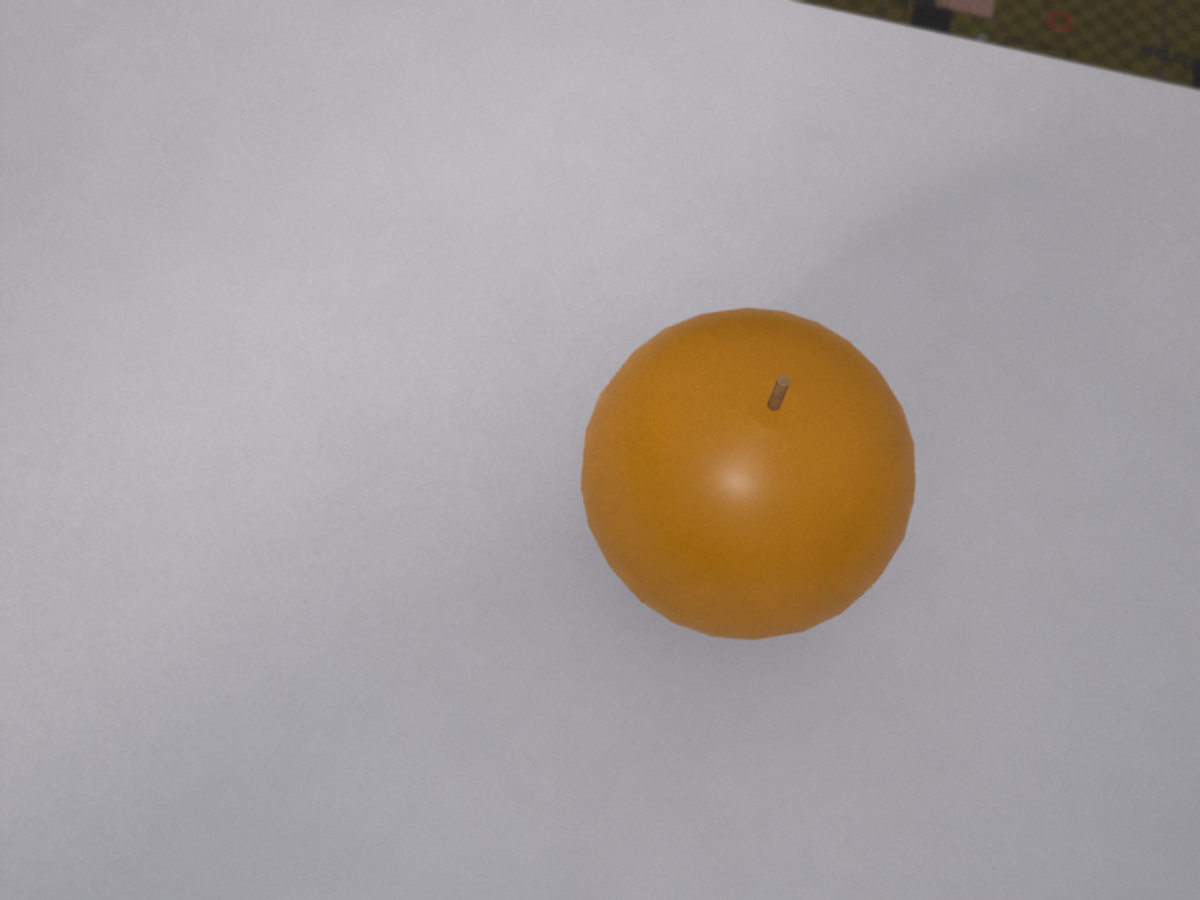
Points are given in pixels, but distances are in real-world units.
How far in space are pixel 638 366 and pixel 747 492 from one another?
37 millimetres

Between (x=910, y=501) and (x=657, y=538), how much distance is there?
0.176ft

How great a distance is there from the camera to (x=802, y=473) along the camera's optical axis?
0.241m

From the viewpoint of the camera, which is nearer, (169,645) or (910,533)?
(169,645)

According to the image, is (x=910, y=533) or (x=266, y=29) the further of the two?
(x=266, y=29)

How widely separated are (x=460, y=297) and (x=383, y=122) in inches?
2.34

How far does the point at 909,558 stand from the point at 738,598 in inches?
2.84

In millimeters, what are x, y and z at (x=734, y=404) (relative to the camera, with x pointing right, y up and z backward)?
(26, 9, -244)

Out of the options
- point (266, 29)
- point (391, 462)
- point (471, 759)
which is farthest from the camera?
point (266, 29)

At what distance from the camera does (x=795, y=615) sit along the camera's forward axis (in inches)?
10.00

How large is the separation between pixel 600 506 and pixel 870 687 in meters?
0.081

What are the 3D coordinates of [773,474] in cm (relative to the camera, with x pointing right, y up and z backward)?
(3.3, -0.5, -24.0)

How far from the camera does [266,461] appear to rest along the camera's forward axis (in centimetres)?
30.4

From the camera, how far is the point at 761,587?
0.246m

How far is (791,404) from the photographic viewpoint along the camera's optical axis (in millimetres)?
245

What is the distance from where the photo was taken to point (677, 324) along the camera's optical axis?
269mm

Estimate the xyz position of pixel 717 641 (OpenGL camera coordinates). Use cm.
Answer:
(2.7, -4.4, -29.2)

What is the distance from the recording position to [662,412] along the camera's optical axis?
248 millimetres

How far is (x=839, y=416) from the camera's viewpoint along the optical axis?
0.807ft

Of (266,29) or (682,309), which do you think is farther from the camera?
(266,29)

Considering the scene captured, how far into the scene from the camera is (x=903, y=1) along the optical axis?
136.5 cm

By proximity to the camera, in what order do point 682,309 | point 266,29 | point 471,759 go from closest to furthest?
point 471,759 → point 682,309 → point 266,29

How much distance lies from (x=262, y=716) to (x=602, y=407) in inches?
3.99
